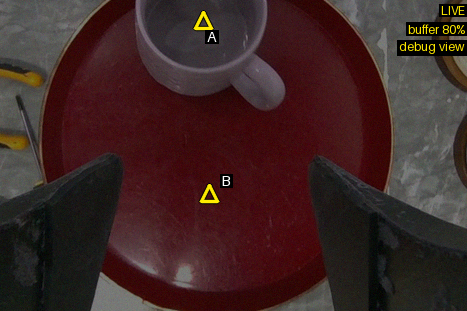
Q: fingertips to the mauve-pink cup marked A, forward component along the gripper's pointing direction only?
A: 20.0 centimetres
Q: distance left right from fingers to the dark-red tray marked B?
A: left 1.2 centimetres
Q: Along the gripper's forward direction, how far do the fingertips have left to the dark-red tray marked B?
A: 7.6 centimetres
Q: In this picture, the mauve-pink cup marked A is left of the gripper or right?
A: left
